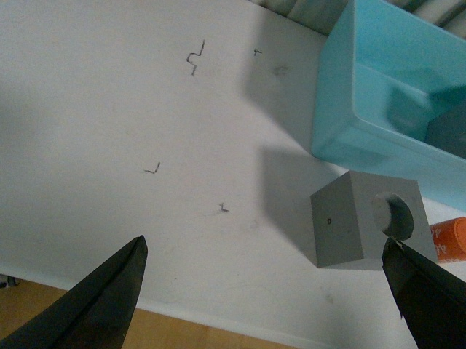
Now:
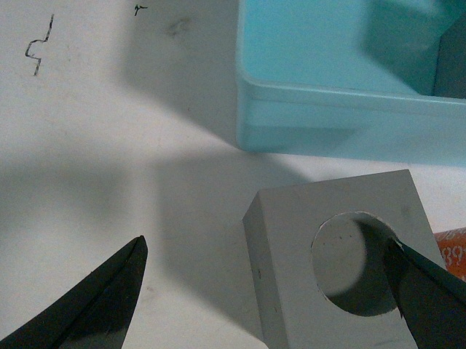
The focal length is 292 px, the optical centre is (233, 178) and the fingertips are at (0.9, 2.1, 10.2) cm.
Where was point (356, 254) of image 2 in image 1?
[387, 216]
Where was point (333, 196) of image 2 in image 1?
[383, 183]
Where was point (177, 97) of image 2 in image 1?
[277, 113]
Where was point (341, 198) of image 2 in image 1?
[385, 185]
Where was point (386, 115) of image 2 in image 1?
[408, 151]
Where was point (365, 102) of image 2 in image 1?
[404, 142]
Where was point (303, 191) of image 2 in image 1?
[369, 176]
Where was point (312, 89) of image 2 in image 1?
[382, 128]
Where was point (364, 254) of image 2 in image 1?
[390, 217]
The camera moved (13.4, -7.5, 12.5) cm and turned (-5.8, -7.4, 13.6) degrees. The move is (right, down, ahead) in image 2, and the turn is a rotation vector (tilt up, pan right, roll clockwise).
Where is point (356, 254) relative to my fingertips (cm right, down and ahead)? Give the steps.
Same point in image 1: (387, 216)
Lens distortion: small
With the camera's turn undone = (387, 216) rotated by (5.8, 7.4, -13.6) degrees = (440, 143)
Disparity in y = 143 - 254 = -111 px
Pixels from centre = 143 - 178 = -35 px
Depth = (focal length * move down - pixels from centre * move ahead) / disparity = (292 * (-7.5) - (-35) * 12.5) / (-111) = (-2190 - (-437.5)) / (-111) = -1752.5 / (-111) = 15.8 cm
Right of the camera = (x - centre x) * depth / focal length = (356 - 233) * 15.8 / 292 = 6.7 cm
Down from the camera = (y - centre y) * depth / focal length = (254 - 178) * 15.8 / 292 = 4.1 cm
From the fingertips = (right, down, depth) - fingertips = (6.7, 4.1, 15.8) - (0.9, 2.1, 10.2) = (5.8, 2.0, 5.6) cm
Between the fingers? no
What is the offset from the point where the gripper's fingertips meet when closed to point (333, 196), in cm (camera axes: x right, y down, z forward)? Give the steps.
Same point in image 1: (383, 183)
Lens distortion: small
With the camera's turn undone = (383, 183) rotated by (5.8, 7.4, -13.6) degrees = (429, 109)
Disparity in x = 429 - 333 = 96 px
Pixels from centre = 429 - 233 = 196 px
Depth = (focal length * move right - pixels from centre * move ahead) / disparity = (292 * 13.4 - 196 * 12.5) / 96 = (3912.8 - 2450) / 96 = 1462.8 / 96 = 15.2 cm
Right of the camera = (x - centre x) * depth / focal length = (333 - 233) * 15.2 / 292 = 5.2 cm
Down from the camera = (y - centre y) * depth / focal length = (196 - 178) * 15.2 / 292 = 0.9 cm
From the fingertips = (right, down, depth) - fingertips = (5.2, 0.9, 15.2) - (0.9, 2.1, 10.2) = (4.3, -1.2, 5.0) cm
Between the fingers? no
